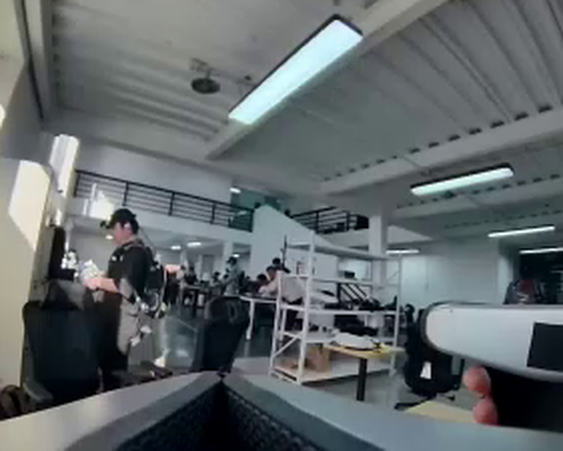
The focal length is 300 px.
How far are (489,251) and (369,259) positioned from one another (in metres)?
2.118

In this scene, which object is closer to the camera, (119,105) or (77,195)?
(119,105)

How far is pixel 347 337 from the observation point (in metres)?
2.888

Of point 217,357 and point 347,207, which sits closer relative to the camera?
point 217,357

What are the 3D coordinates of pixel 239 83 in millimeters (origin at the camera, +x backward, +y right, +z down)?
(-2262, -303, -1135)

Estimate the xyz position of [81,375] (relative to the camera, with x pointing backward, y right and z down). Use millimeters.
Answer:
(-1384, -1118, 889)

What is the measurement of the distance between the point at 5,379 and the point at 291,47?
2.780 meters

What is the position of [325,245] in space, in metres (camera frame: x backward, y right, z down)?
(-3.741, 0.541, 0.243)

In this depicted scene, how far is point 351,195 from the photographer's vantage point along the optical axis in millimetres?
4445

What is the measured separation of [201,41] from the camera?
5.887ft

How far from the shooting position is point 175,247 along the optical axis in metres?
4.794

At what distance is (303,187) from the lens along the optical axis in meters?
4.055

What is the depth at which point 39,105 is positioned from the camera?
79.17 inches

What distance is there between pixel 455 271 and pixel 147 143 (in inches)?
198.72

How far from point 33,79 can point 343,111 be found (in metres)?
2.573

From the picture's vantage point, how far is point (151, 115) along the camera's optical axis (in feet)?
8.823

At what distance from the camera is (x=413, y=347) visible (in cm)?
279.1

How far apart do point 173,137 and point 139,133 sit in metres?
0.371

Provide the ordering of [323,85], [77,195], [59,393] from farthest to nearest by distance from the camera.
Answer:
[77,195] > [323,85] > [59,393]

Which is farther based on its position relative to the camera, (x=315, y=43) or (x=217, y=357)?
(x=217, y=357)

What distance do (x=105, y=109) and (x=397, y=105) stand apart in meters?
2.681

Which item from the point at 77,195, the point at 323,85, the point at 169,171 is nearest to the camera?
the point at 323,85

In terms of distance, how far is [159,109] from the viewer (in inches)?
102.18
